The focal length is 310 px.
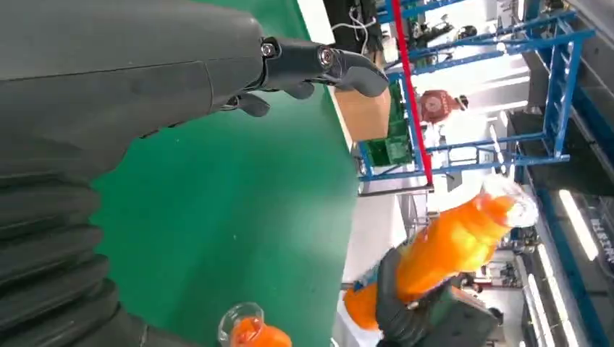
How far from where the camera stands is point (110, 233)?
0.28 metres

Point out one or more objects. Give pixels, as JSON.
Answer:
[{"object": "held bottle", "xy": [457, 242]}]
